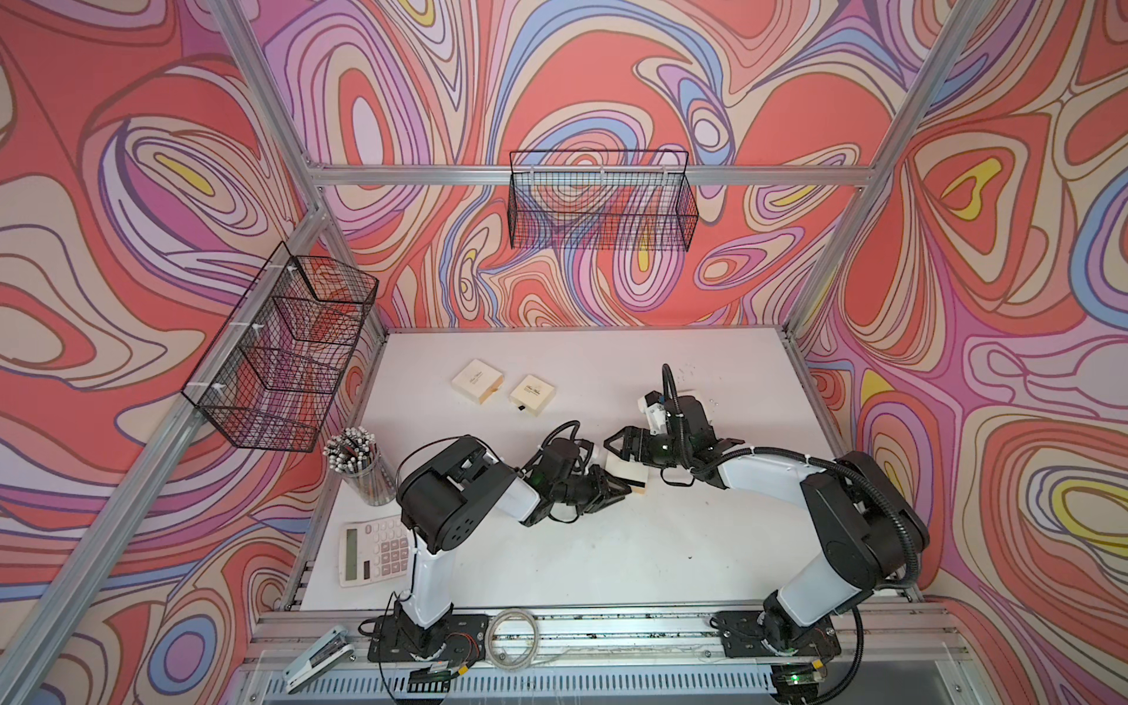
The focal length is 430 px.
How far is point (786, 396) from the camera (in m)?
1.078
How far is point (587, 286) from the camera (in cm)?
115.9
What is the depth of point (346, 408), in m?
1.086
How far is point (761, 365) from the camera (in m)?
1.148
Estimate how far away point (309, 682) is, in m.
0.700
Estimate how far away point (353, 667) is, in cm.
72.2
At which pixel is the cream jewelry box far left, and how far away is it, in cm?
(479, 380), 106.5 cm
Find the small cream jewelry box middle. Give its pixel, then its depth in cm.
(531, 394), 104.3 cm
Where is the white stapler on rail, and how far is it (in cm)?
(335, 648), 71.0 cm
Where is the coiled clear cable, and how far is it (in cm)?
(531, 623), 74.6 cm
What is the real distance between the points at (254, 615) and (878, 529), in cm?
97.1
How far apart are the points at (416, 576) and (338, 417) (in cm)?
61.5
